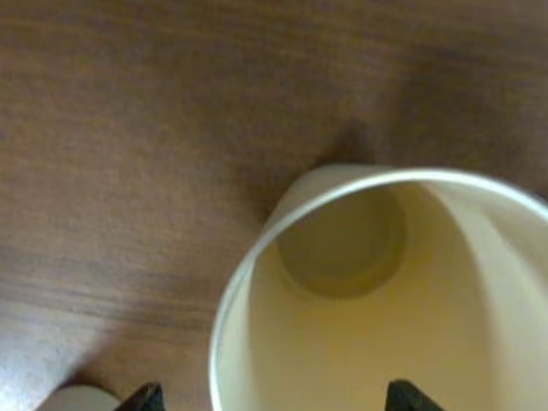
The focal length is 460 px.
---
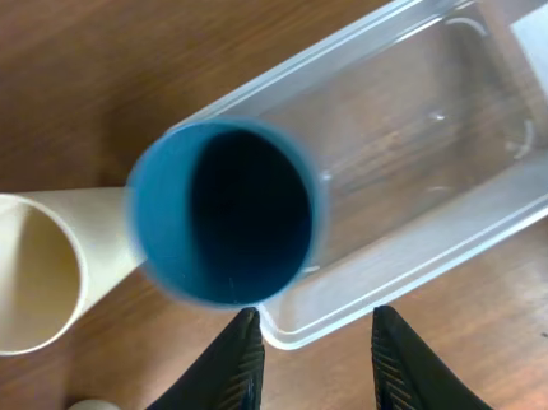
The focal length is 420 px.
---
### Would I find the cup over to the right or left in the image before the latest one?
right

